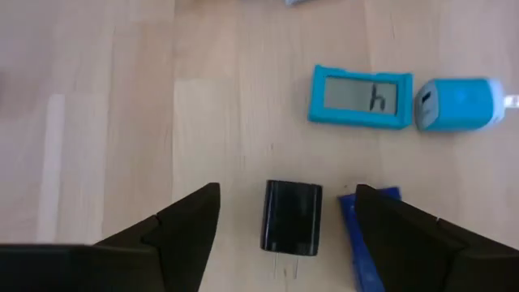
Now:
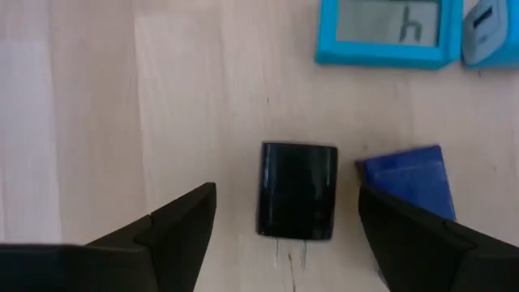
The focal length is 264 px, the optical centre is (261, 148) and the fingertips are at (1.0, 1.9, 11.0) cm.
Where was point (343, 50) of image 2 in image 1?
[329, 114]
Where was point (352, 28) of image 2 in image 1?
[336, 98]
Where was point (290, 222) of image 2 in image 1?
[286, 240]
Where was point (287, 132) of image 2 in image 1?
[285, 173]
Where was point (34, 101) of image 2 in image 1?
[91, 142]
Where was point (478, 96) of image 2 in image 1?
[429, 151]
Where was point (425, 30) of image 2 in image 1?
[387, 103]
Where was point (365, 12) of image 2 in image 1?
[345, 87]
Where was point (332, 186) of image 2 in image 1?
[318, 215]
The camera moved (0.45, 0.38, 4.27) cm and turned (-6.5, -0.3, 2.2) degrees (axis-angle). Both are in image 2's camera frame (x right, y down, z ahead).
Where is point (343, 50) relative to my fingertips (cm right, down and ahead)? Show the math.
Match in image 1: (329, 114)
Lens distortion: small
Without the rotation = (329, 114) rotated by (6.5, 0.3, -2.2) degrees = (330, 80)
Shift in y = 80 - 50 = 30 px
Pixels from centre = 80 - 148 = -68 px
Depth = (focal length × move down - pixels from centre × move ahead) / shift = (264 × 0.38 - (-68) × 4.27) / 30 = (100.32 - (-290.36)) / 30 = 390.68 / 30 = 13.0 cm
Right of the camera = (x - centre x) × depth / focal length = (343 - 261) × 13.0 / 264 = 4.0 cm
Down from the camera = (y - centre y) × depth / focal length = (50 - 148) × 13.0 / 264 = -4.8 cm
From the fingertips = (right, down, depth) - fingertips = (4.0, -4.8, 13.0) - (1.0, 1.9, 11.0) = (3.0, -6.7, 2.0) cm
Would the fingertips close on that exact spot? no
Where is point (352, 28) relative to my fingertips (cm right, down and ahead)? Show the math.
Match in image 1: (336, 98)
Lens distortion: small
Without the rotation = (336, 98) rotated by (6.5, 0.3, -2.2) degrees = (337, 63)
Shift in y = 63 - 28 = 35 px
Pixels from centre = 63 - 148 = -85 px
Depth = (focal length × move down - pixels from centre × move ahead) / shift = (264 × 0.38 - (-85) × 4.27) / 35 = (100.32 - (-362.95)) / 35 = 463.27 / 35 = 13.2 cm
Right of the camera = (x - centre x) × depth / focal length = (352 - 261) × 13.2 / 264 = 4.5 cm
Down from the camera = (y - centre y) × depth / focal length = (28 - 148) × 13.2 / 264 = -6.0 cm
From the fingertips = (right, down, depth) - fingertips = (4.5, -6.0, 13.2) - (1.0, 1.9, 11.0) = (3.5, -7.9, 2.2) cm
Would the fingertips close on that exact spot? no
